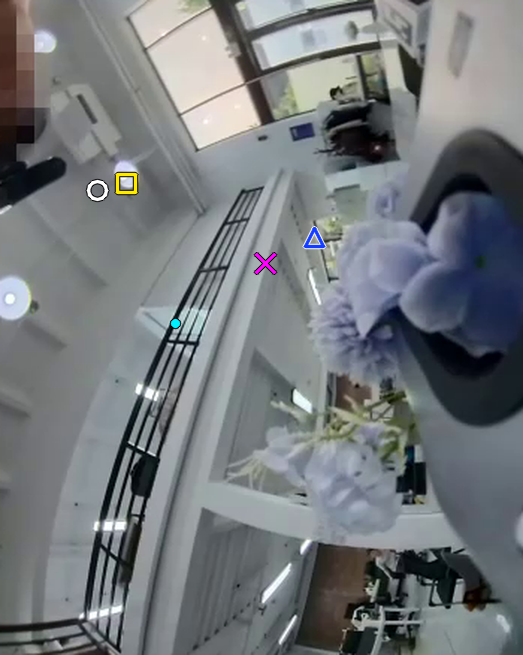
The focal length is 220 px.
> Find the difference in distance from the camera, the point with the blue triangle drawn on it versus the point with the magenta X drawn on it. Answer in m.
2.78 metres
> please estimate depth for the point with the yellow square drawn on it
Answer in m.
3.35 metres
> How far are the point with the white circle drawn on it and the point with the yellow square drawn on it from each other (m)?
1.02 metres
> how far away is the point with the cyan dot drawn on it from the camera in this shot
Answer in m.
3.06 metres
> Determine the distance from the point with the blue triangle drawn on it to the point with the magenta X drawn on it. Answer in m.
3.48 metres
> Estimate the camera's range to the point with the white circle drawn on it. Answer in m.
3.67 metres
